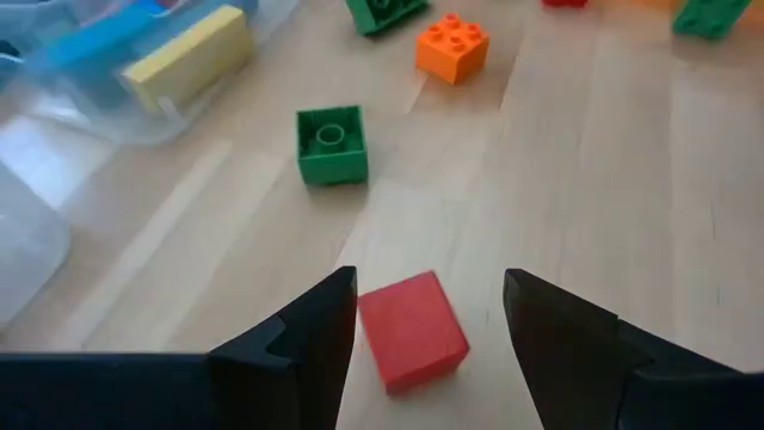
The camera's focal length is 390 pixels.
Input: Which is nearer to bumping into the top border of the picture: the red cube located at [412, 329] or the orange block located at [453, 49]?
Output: the orange block
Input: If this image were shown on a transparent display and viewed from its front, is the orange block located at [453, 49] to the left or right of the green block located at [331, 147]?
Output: right
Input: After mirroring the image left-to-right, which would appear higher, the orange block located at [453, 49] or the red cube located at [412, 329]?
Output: the orange block
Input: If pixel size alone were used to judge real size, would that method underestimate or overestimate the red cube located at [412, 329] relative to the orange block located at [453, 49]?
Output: overestimate
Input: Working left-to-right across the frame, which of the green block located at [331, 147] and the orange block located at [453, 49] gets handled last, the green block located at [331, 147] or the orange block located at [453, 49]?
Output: the orange block
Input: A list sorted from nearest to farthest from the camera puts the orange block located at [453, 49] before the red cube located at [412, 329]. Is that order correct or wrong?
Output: wrong
